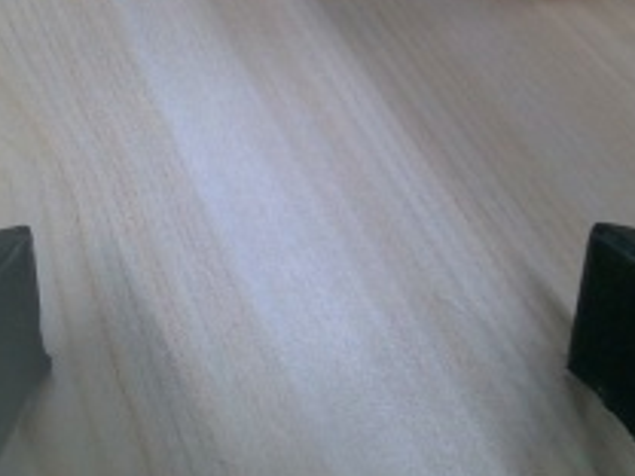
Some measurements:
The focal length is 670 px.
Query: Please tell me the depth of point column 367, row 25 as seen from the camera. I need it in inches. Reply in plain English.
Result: Seen from the camera, point column 367, row 25 lies at a depth of 5.2 inches.
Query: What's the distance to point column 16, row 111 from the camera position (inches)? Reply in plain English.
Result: Seen from the camera, point column 16, row 111 lies at a depth of 4.6 inches.
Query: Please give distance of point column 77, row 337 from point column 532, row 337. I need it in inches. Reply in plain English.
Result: The straight-line distance between point column 77, row 337 and point column 532, row 337 is 2.7 inches.
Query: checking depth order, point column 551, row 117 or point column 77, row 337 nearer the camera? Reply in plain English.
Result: Between point column 551, row 117 and point column 77, row 337, the one more in the foreground is point column 77, row 337.
